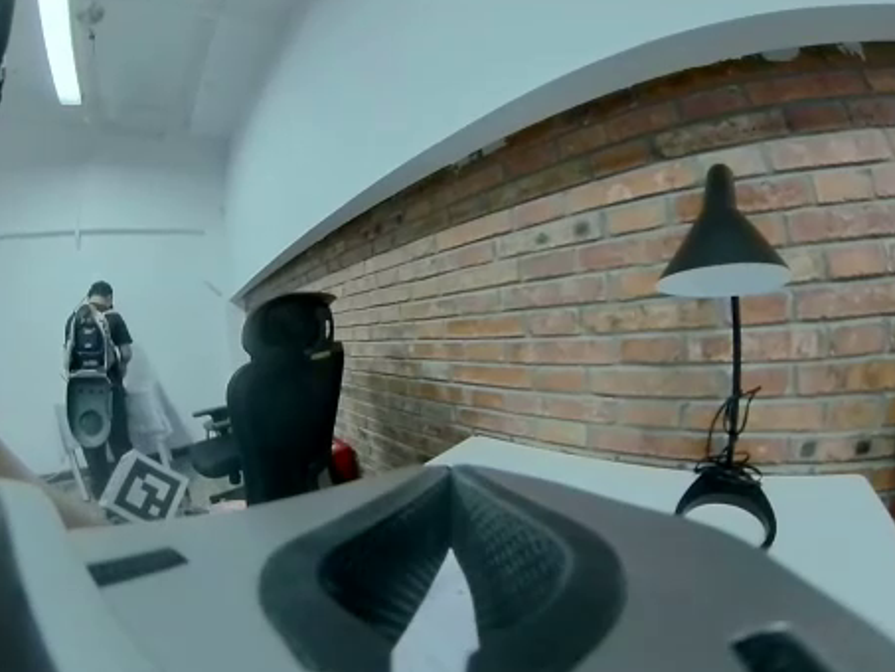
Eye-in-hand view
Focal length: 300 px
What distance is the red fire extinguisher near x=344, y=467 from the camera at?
Estimated at 117.6cm.
